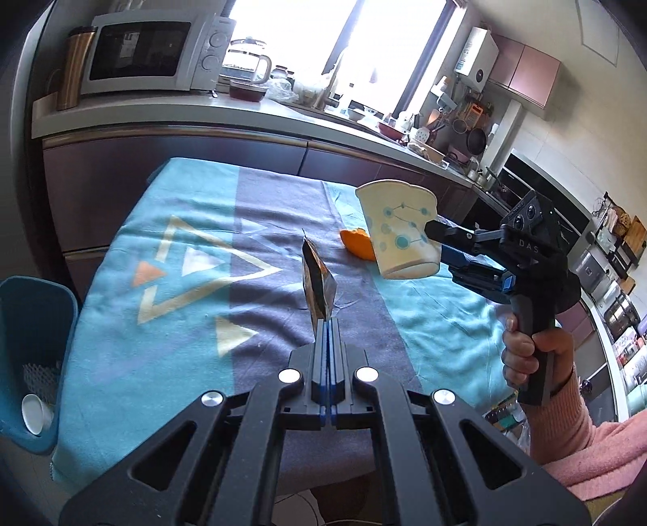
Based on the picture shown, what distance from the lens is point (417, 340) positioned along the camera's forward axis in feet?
0.824

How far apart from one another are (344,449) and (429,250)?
0.171m

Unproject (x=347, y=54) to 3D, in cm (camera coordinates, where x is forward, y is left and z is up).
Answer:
(93.5, -10.7, 105.0)

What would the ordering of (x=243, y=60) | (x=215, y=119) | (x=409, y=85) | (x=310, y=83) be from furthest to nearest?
(x=409, y=85) > (x=310, y=83) > (x=243, y=60) > (x=215, y=119)

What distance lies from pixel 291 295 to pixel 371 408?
0.171 meters

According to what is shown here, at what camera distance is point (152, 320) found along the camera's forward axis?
152 mm

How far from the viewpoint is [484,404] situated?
0.208 meters

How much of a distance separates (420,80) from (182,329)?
2.126 m

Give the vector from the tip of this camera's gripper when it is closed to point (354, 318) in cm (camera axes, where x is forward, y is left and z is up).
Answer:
(11.3, -2.9, -2.3)

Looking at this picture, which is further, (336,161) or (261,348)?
(336,161)

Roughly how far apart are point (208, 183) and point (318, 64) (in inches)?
48.23

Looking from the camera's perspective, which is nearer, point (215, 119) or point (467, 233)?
point (467, 233)

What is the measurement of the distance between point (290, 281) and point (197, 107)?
1.519 feet

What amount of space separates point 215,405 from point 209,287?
15.6cm

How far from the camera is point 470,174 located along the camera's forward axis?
1751mm

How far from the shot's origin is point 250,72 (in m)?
0.733

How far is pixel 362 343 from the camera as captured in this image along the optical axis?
223 mm

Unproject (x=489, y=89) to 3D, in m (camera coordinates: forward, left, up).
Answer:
(1.487, -1.504, 1.579)

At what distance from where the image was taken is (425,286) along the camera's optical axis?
343mm

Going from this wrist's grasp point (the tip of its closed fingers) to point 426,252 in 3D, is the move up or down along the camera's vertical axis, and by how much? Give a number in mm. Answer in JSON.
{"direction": "up", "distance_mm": 42}

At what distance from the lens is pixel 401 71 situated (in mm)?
1354

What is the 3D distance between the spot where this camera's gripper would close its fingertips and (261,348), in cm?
7.6

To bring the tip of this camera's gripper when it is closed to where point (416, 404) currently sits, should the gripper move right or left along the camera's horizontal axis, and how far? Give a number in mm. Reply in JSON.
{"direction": "right", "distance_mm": 32}

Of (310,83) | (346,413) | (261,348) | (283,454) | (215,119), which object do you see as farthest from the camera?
(310,83)

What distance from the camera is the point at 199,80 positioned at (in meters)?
0.503

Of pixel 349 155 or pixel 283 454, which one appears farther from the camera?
pixel 349 155

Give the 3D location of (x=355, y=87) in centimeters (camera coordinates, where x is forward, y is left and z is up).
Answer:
(115.3, -16.8, 98.6)
